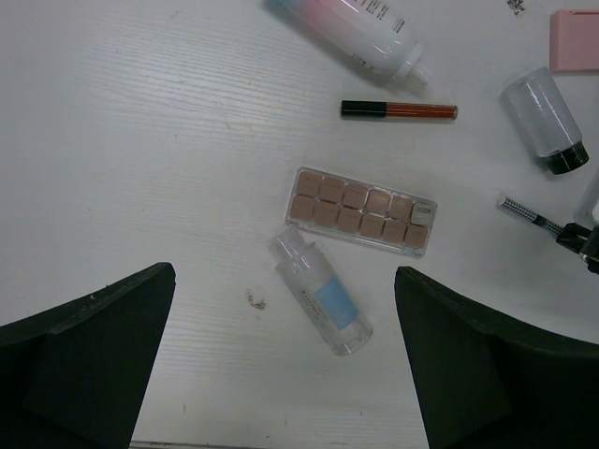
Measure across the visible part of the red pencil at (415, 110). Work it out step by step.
Real size ≈ 10.4 cm
Edges: (341, 108), (457, 112)
Apparent size = √((457 - 341)² + (112 - 108)²) = 116 px
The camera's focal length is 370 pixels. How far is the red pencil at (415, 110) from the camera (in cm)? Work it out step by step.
Distance = focal length × real size / apparent size = 370 × 10.4 / 116 = 33.2 cm
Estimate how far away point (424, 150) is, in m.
0.329
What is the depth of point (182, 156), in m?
0.311
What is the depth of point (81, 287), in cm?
31.3
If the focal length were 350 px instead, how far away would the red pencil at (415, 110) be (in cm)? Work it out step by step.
Distance = focal length × real size / apparent size = 350 × 10.4 / 116 = 31.4 cm
